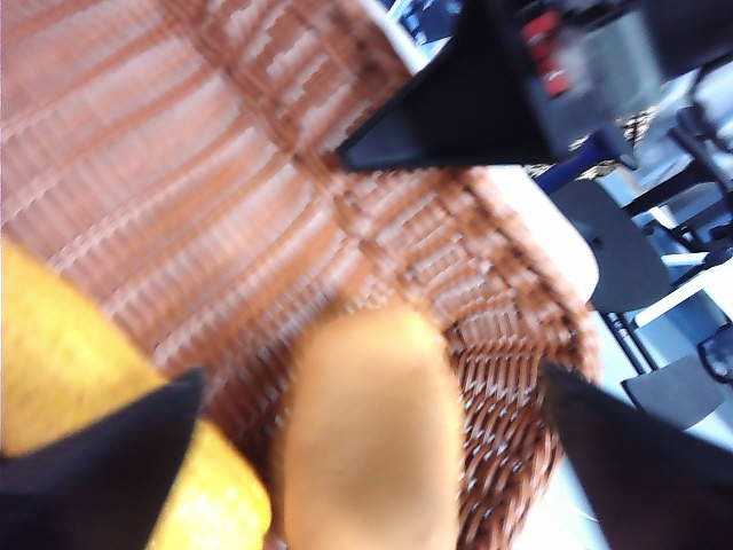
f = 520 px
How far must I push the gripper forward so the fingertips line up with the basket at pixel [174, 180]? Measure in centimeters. 10.7 centimeters.
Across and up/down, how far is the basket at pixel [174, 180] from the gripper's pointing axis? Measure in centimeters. Left: 8.5 centimeters; up: 3.2 centimeters.
